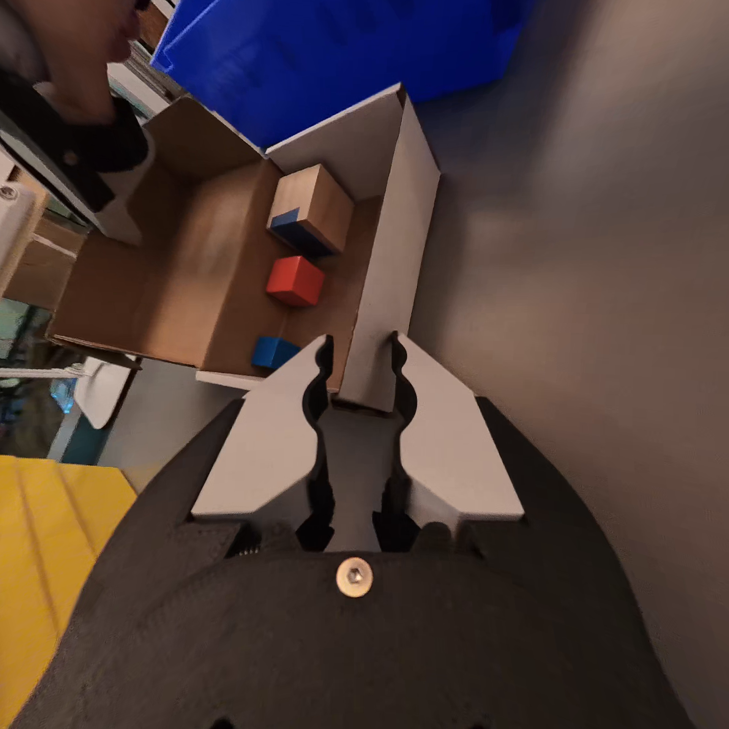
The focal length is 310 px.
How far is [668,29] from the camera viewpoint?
139 mm

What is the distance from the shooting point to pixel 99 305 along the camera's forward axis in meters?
0.219

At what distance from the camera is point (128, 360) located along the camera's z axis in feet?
0.743

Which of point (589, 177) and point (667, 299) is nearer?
point (667, 299)

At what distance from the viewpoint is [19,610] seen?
0.141 meters

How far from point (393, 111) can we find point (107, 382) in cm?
44.0

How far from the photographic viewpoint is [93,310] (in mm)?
217

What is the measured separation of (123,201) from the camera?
183 millimetres

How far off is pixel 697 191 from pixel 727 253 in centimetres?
2.8

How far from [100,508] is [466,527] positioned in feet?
0.980

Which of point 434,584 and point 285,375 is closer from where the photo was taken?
point 434,584

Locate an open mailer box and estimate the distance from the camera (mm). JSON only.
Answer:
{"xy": [221, 252], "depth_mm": 203}

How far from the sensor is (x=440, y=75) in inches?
7.52

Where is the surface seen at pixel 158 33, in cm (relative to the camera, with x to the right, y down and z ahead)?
(-135.7, -217.4, 201.2)

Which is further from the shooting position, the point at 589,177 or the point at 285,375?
the point at 589,177

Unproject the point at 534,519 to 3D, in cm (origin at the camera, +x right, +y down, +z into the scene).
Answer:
(3.4, 3.1, 6.2)

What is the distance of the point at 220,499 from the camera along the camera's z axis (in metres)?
0.066

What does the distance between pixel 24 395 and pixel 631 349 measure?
18.019 feet
